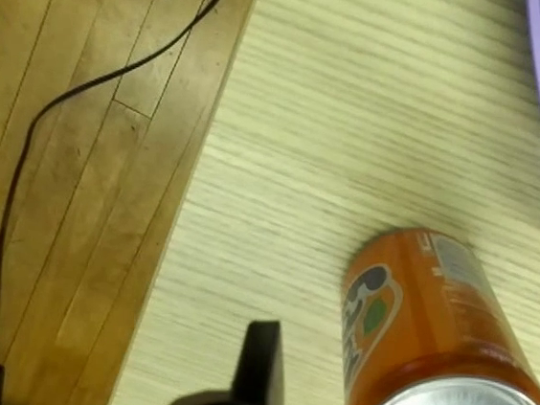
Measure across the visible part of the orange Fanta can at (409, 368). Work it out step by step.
Physical span ~ 5.1 cm
Opposite edges: (343, 376), (524, 355)
Span in the image = sqrt((524 - 343)**2 + (376 - 355)**2) = 182 px
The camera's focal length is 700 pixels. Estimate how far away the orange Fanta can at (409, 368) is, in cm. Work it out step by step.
Depth = focal length * physical span / span in the image = 700 * 5.1 / 182 = 19.6 cm
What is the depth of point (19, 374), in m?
1.158
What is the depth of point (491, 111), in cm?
25.0
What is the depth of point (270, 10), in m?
0.236
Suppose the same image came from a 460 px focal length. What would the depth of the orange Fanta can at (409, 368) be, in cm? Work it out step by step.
Depth = focal length * physical span / span in the image = 460 * 5.1 / 182 = 12.9 cm
